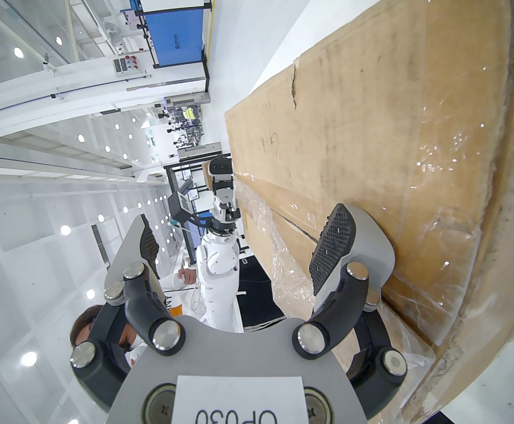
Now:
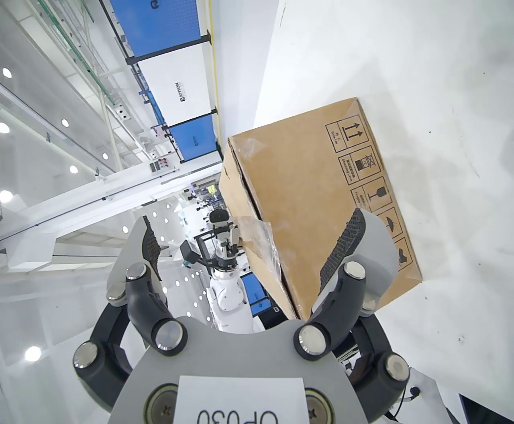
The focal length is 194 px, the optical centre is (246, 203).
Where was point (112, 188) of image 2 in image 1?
[64, 83]
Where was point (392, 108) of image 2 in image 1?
out of view
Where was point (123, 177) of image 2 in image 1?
[78, 72]
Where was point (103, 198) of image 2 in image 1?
[53, 95]
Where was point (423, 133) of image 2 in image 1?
out of view
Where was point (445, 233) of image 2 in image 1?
out of view
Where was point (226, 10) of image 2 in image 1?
out of view
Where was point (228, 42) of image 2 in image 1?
out of view
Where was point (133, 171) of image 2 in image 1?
[92, 65]
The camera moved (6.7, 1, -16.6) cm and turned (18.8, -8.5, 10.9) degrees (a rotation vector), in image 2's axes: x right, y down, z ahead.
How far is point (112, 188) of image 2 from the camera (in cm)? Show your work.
Same point in image 1: (64, 83)
Lens distortion: too large to triangulate
Depth by eye ≈ 411.6 cm
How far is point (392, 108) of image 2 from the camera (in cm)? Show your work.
Same point in image 1: out of view, so can't triangulate
Depth by eye ≈ 17.9 cm
